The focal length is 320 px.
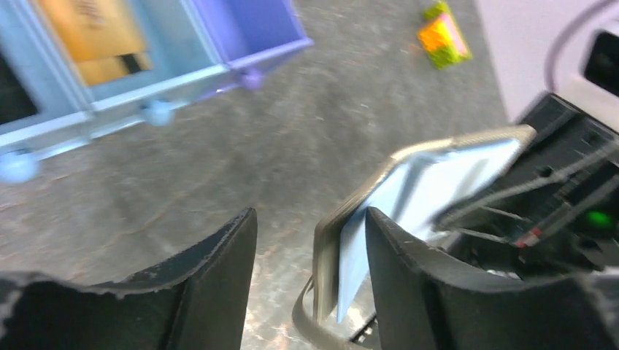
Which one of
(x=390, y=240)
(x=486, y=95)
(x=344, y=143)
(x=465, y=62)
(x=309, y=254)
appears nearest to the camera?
(x=390, y=240)

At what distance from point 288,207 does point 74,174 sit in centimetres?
16.5

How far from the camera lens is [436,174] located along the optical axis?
0.175 m

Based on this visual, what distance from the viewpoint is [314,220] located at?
31.4cm

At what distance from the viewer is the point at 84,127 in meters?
0.169

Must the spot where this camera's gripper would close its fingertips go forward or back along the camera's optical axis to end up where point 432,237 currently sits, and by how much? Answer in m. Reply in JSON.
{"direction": "forward", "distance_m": 0.090}

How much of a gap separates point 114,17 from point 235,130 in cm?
11.4

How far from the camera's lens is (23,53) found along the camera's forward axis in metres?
0.185

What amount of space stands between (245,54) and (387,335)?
254 mm

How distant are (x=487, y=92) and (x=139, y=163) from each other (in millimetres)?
590

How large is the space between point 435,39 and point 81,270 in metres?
0.478

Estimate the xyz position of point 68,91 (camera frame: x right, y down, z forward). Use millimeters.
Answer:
(-115, -39, 146)

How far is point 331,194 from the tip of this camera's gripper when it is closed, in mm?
181

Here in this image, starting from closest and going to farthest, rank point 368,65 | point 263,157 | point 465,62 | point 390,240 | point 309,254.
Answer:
point 390,240, point 263,157, point 309,254, point 368,65, point 465,62

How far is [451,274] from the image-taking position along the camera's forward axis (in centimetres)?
7.3

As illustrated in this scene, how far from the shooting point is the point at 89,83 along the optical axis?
0.673 feet

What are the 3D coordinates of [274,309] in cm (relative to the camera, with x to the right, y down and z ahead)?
(-3.5, 11.8, 27.9)

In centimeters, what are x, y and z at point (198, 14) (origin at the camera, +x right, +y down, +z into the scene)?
(-6.8, -9.6, 18.5)

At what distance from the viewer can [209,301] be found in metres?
0.080

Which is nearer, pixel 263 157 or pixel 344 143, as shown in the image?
pixel 263 157

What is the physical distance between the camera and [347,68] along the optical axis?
1.183 feet

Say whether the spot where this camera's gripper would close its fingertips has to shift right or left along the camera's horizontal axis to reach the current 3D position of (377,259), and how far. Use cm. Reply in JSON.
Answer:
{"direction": "right", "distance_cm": 2.6}

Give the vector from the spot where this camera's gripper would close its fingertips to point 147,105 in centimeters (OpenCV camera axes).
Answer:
(-9.9, -6.1, 4.1)

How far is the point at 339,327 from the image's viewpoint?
1.048ft

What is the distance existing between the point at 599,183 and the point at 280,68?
26.9cm

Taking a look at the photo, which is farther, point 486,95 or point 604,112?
point 486,95

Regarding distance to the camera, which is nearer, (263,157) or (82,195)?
(82,195)
